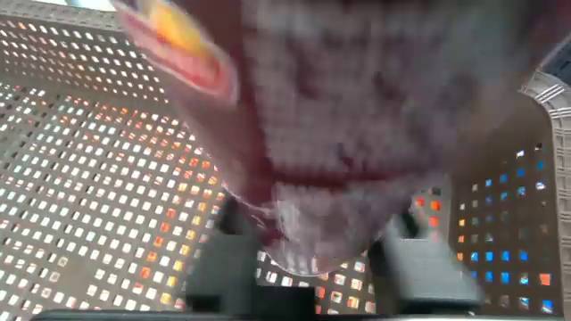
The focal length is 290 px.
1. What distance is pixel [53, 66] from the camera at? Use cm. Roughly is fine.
Roughly 29 centimeters.
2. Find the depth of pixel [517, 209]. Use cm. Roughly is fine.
17 centimeters from the camera.
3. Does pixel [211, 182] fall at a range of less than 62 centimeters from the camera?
Yes.
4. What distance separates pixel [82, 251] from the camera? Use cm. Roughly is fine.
I'd say 24 centimeters.
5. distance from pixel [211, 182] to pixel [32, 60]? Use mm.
It's about 226 millimeters.
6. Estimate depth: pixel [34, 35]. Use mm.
The camera is 264 millimeters from pixel [34, 35].
